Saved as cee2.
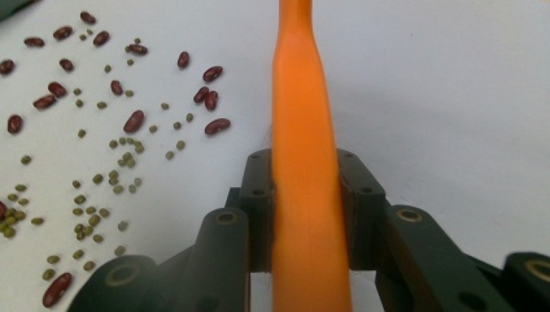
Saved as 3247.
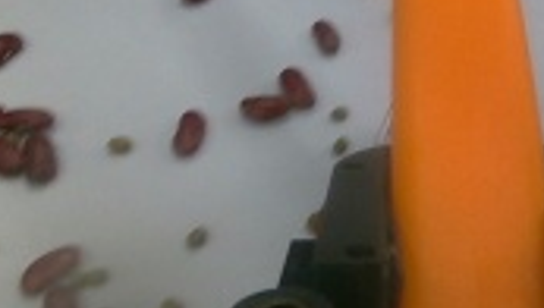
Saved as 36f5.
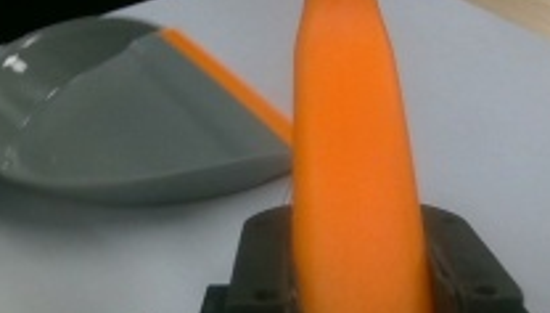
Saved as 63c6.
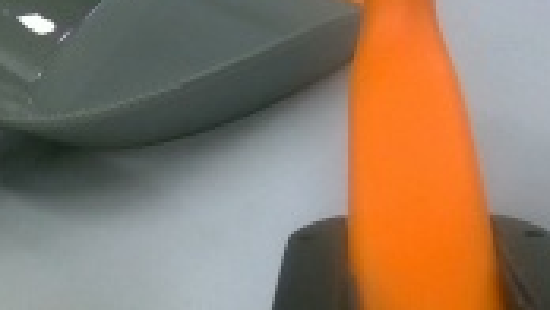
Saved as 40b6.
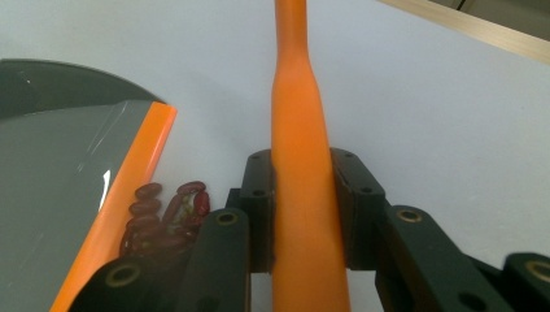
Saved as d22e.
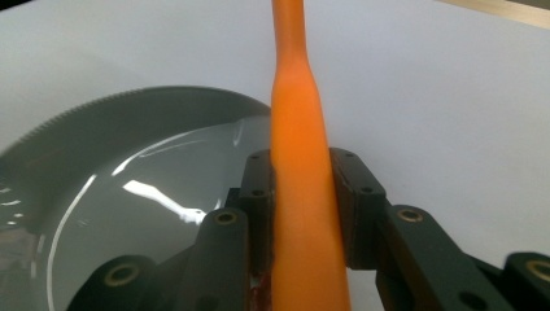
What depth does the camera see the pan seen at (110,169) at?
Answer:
Around 17.7 cm
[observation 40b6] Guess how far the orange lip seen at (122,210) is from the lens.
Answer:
Around 15.5 cm
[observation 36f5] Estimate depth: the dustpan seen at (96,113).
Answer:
Around 33.8 cm
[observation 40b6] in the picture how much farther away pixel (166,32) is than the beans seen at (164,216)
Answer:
Around 10.6 cm
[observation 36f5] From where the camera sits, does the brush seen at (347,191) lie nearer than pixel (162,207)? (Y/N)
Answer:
Y
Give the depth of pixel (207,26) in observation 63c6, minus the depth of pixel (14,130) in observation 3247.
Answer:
10.1 cm
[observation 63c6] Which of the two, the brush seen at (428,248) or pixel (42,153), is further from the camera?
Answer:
Pixel (42,153)
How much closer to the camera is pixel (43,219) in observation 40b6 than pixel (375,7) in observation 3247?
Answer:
9.3 cm
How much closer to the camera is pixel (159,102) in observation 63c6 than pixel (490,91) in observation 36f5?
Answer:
9.2 cm
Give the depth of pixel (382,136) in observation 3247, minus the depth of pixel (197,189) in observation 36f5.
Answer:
-5.9 cm
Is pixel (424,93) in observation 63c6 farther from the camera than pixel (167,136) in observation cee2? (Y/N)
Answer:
N
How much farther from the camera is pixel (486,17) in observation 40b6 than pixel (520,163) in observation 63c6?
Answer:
96.2 cm
